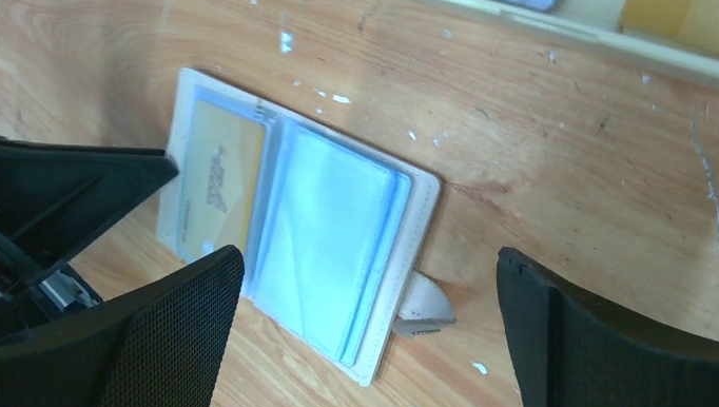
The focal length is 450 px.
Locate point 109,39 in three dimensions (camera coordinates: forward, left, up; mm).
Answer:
(295, 158, 104)

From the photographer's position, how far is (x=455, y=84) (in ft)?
0.551

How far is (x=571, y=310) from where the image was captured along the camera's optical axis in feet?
0.291

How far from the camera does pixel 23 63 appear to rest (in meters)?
0.366

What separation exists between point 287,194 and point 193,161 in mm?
68

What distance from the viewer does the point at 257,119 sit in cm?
22.1

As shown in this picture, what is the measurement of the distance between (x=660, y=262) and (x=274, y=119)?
0.168 metres

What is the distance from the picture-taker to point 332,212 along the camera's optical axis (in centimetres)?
20.3

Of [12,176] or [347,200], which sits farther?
[12,176]

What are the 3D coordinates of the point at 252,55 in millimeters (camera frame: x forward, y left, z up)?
(225, 52, 73)

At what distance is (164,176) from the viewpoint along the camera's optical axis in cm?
25.4

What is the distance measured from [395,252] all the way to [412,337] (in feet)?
0.127

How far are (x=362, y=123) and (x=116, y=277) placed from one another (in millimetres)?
239

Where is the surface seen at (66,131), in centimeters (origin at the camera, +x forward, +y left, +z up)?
(34.2, 21.4, 5.3)

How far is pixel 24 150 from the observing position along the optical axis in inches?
8.73

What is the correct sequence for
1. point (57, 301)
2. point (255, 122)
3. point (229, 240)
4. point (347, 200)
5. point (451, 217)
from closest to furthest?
point (451, 217) < point (347, 200) < point (255, 122) < point (229, 240) < point (57, 301)

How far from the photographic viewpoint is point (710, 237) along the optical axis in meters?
0.129

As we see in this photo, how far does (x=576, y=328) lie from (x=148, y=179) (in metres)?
0.230

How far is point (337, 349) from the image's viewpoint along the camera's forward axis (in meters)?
0.213

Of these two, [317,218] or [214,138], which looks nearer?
[317,218]

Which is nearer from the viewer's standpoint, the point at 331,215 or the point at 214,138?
the point at 331,215

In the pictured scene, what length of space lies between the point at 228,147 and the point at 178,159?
4.5 cm

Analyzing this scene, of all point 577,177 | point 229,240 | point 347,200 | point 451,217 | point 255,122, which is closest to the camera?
point 577,177
